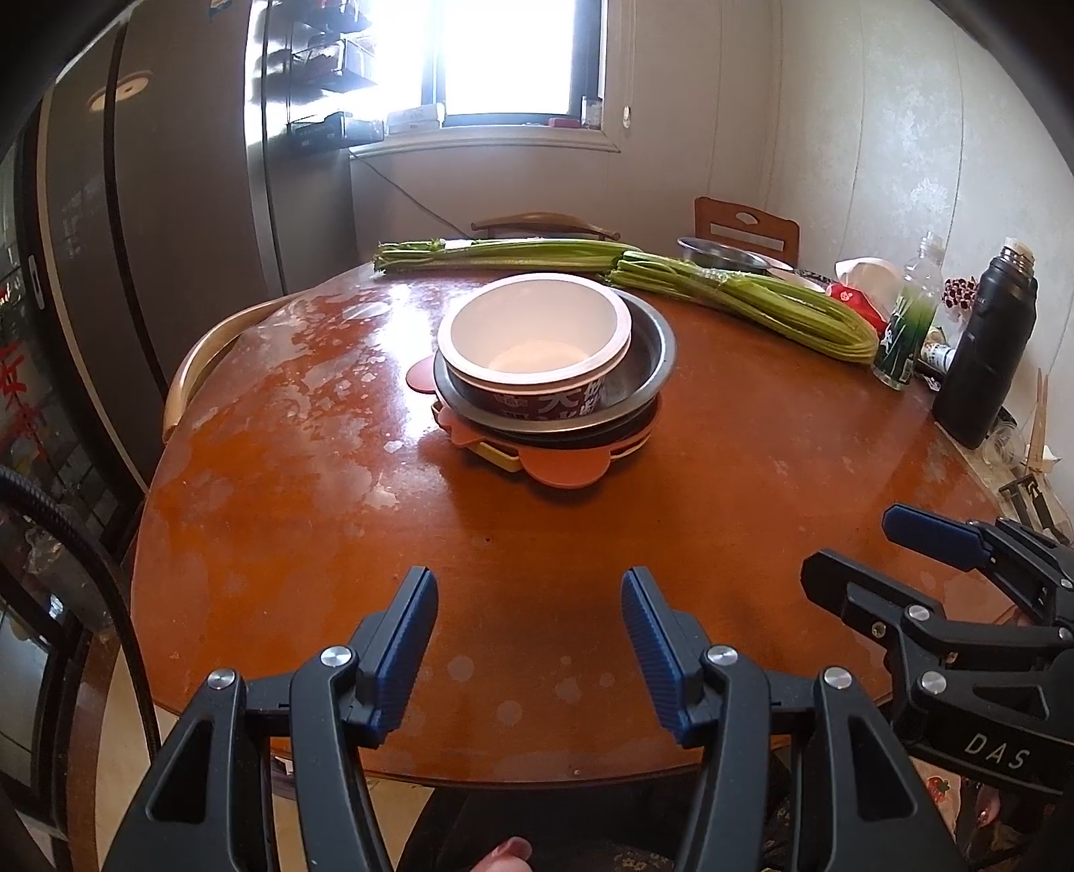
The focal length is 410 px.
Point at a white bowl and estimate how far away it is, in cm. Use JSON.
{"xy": [538, 328], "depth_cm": 26.5}
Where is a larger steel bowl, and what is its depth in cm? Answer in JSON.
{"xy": [631, 386], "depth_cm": 21.6}
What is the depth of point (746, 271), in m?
0.53
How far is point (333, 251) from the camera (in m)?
1.02
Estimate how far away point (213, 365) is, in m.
0.50
